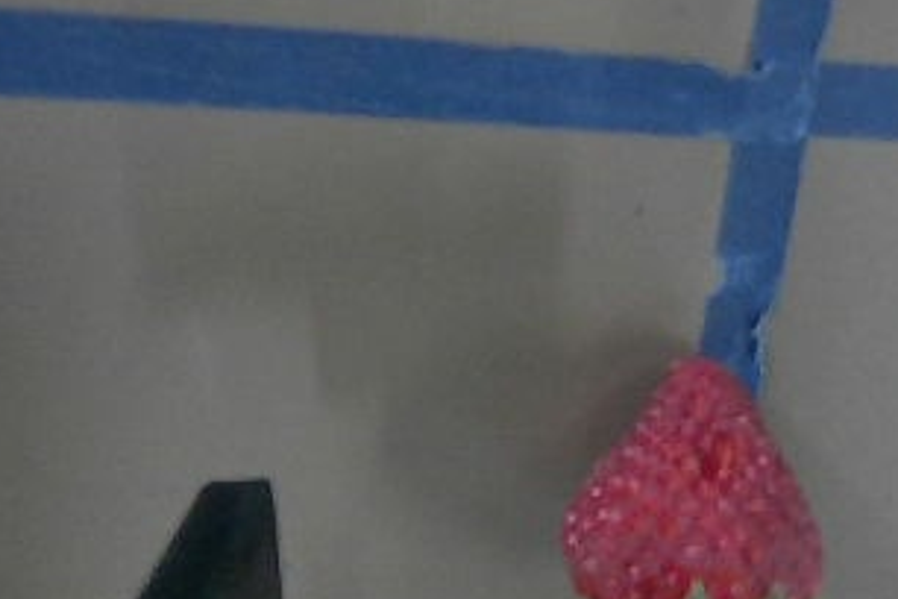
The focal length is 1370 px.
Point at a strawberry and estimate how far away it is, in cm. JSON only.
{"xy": [691, 532], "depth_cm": 15.9}
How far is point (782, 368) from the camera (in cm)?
18.4
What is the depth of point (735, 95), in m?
0.169
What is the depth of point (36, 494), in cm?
16.4
